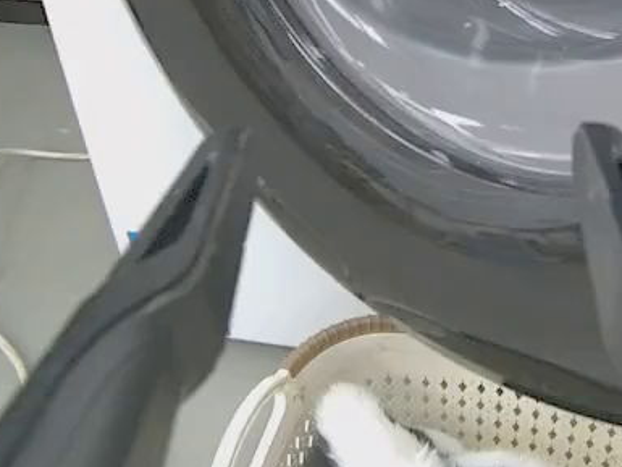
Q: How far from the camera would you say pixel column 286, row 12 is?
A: 44.7 centimetres.
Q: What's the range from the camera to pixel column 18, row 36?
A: 123.7 centimetres.
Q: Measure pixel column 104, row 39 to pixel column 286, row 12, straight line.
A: 13.9 centimetres.
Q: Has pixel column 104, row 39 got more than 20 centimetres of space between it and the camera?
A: Yes.
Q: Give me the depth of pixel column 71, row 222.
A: 88.7 centimetres.
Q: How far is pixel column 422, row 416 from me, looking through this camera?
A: 56.2 centimetres.
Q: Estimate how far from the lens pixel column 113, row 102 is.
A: 55.5 centimetres.
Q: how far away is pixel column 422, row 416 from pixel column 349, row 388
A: 8.5 centimetres.
